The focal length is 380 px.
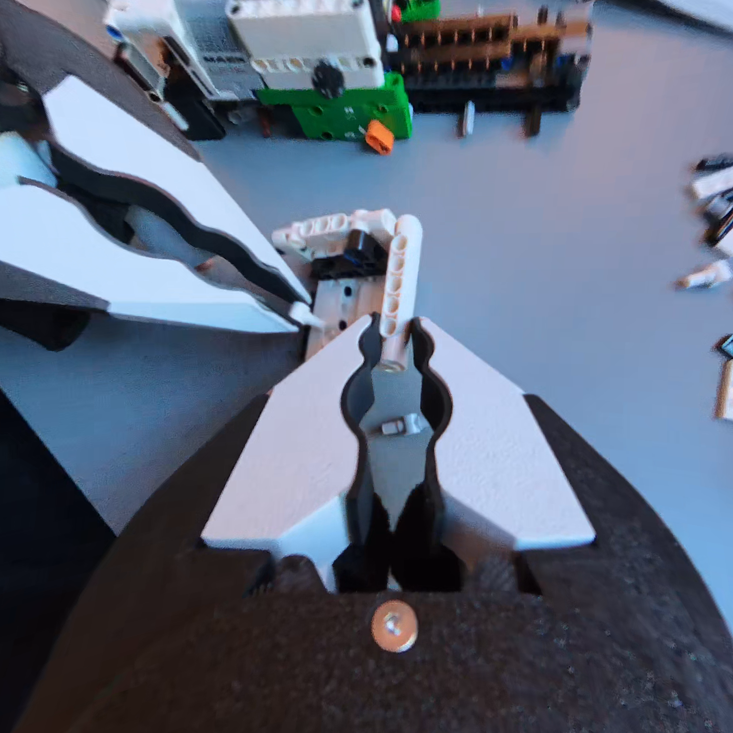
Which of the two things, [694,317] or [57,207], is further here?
[694,317]

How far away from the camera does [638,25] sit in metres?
0.18

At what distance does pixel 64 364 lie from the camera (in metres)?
0.21

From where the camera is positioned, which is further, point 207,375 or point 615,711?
point 207,375

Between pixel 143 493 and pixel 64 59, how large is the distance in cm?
16.9

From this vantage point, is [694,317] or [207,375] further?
[207,375]

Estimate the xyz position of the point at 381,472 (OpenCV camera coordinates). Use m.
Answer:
(0.008, 0.046, 0.169)

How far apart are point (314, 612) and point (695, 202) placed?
214 millimetres

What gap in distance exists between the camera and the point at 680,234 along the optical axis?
0.16 meters

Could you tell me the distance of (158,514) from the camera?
72 mm

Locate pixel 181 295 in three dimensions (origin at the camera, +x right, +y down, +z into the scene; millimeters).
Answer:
(-62, -25, 139)

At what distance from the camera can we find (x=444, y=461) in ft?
0.25

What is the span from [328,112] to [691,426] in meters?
0.21

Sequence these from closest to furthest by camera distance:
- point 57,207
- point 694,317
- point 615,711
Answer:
1. point 615,711
2. point 57,207
3. point 694,317

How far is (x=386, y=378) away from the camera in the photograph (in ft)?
0.58

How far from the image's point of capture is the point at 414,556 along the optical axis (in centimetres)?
15.9

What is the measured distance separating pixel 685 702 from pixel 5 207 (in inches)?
7.11

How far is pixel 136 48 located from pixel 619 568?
0.808 feet

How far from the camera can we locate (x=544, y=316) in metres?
0.16

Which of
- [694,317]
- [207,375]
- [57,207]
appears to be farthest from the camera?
[207,375]

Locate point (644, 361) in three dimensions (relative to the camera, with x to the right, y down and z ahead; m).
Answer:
(0.118, -0.002, 0.151)

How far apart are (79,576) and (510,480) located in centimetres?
21.1

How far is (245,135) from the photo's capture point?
218mm
